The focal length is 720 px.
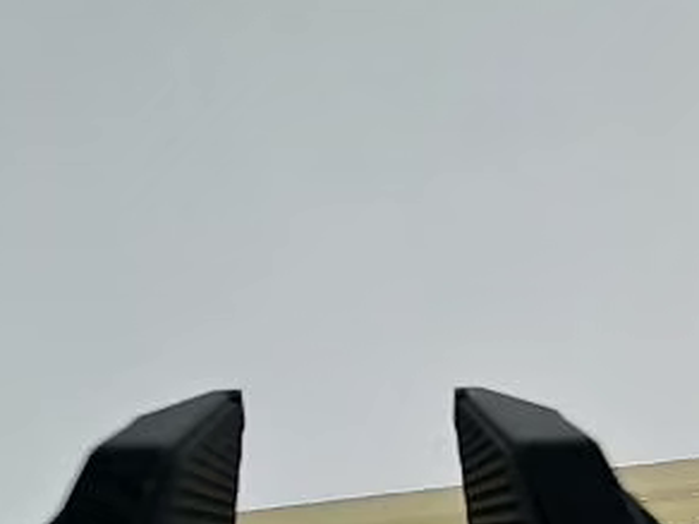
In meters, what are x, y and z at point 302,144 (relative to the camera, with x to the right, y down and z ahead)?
(-0.040, -0.096, 0.626)

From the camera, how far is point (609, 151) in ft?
2.17

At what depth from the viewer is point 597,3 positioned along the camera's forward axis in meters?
0.66

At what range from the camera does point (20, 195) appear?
1.951 feet

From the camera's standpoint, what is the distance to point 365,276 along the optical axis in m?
0.64

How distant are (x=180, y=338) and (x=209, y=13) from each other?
0.866ft

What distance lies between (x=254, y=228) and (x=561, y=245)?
10.51 inches

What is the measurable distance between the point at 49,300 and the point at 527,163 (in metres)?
0.42

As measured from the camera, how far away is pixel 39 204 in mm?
597

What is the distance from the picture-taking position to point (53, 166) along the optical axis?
1.961 feet

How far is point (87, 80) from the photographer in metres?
0.60

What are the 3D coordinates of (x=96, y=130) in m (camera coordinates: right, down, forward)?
(-0.207, -0.107, 0.602)

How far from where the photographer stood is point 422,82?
0.64m

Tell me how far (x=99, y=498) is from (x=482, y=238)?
605 mm

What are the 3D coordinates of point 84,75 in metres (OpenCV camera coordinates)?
(-0.214, -0.149, 0.600)

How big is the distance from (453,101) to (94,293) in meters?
0.34

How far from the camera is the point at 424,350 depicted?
25.41 inches

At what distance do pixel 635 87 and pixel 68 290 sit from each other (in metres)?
0.51
